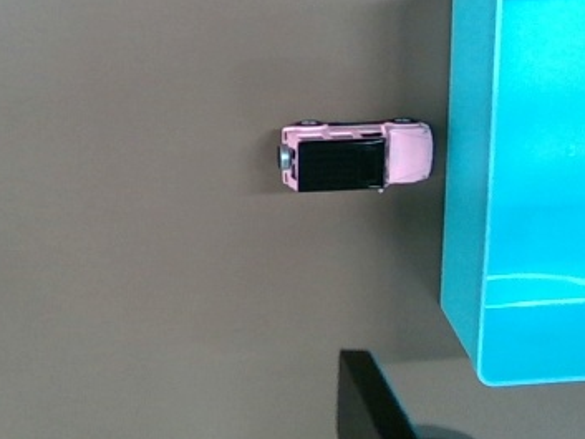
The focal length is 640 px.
Query: Estimate the pink jeep toy at (323, 158)'s real width, not how big it looks in the image. [cm] A rough figure will do.
Result: ~5 centimetres
Query: I'd like the real length of the pink jeep toy at (323, 158), please. [cm] A rough figure will do.
Result: ~12 centimetres
Query: The turquoise bin at (582, 274) is how far from the pink jeep toy at (323, 158) in cm? A rough figure will do.
Result: ~29 centimetres
